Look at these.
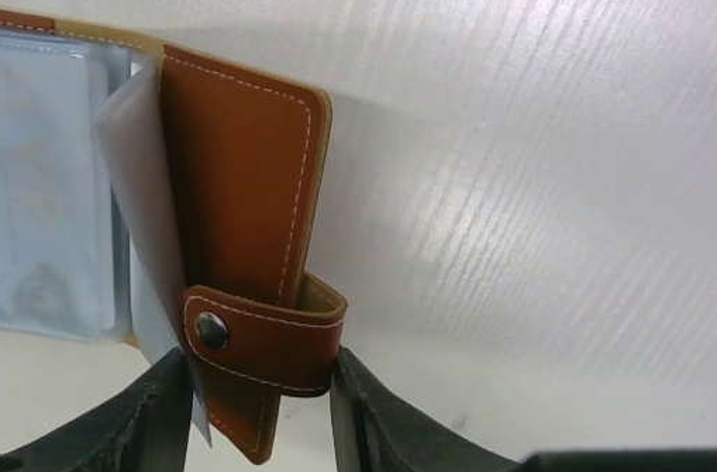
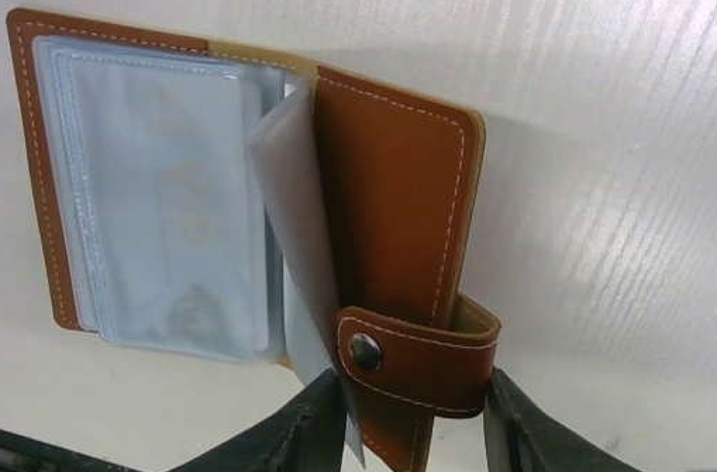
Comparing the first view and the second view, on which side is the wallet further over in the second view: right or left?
right
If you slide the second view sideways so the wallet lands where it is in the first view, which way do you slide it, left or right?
left
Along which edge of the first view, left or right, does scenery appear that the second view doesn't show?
right
